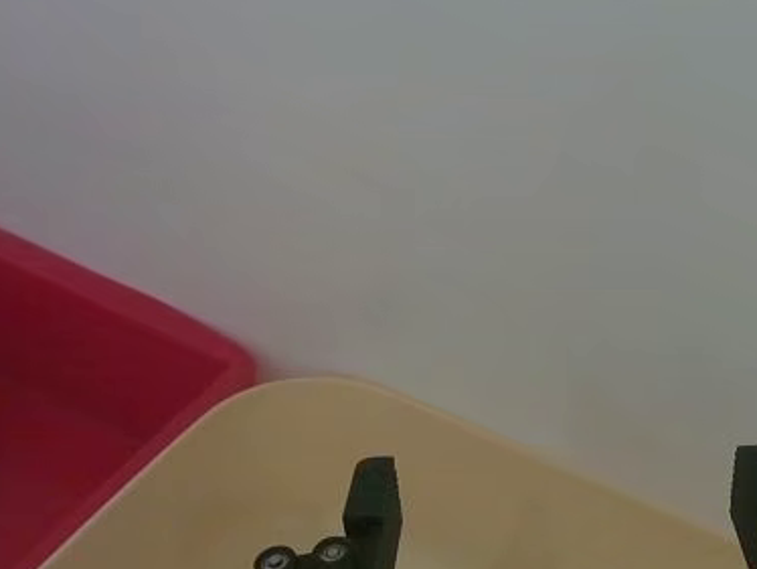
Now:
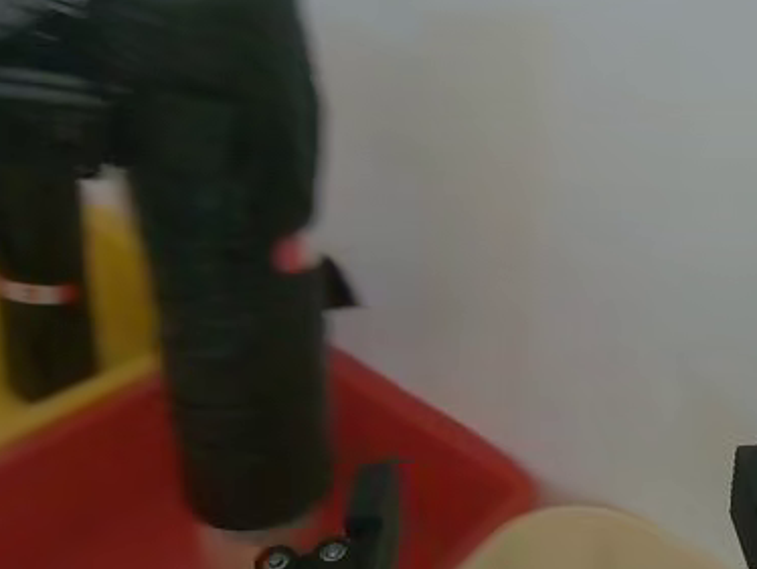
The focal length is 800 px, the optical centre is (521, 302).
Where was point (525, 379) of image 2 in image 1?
[230, 233]
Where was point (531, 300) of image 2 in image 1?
[224, 131]
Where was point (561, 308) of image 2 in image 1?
[261, 138]
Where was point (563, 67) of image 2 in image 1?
out of view
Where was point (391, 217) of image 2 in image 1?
[37, 37]
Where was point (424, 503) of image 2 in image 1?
[124, 395]
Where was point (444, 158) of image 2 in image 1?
out of view
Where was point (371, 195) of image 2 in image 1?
[5, 8]
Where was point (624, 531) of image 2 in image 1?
[358, 395]
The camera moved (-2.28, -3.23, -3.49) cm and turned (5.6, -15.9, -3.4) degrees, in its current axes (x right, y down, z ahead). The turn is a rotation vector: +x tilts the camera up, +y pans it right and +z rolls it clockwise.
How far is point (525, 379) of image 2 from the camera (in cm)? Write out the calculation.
In image 1: (230, 233)
Lens distortion: small
Without the rotation = (230, 233) rotated by (-5.6, 15.9, 3.4) degrees = (467, 304)
Disparity in y = 304 - 379 = -75 px
Pixels from centre = 304 - 302 = 2 px
Depth = (focal length * move down - pixels from centre * move ahead) / disparity = (800 * (-3.23) - 2 * (-3.49)) / (-75) = (-2584 - (-6.98)) / (-75) = -2577.02 / (-75) = 34.4 cm
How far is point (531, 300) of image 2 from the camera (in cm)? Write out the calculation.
In image 1: (224, 131)
Lens distortion: small
Without the rotation = (224, 131) rotated by (-5.6, 15.9, 3.4) degrees = (469, 210)
Disparity in y = 210 - 300 = -90 px
Pixels from centre = 210 - 302 = -92 px
Depth = (focal length * move down - pixels from centre * move ahead) / disparity = (800 * (-3.23) - (-92) * (-3.49)) / (-90) = (-2584 - 321.08) / (-90) = -2905.08 / (-90) = 32.3 cm
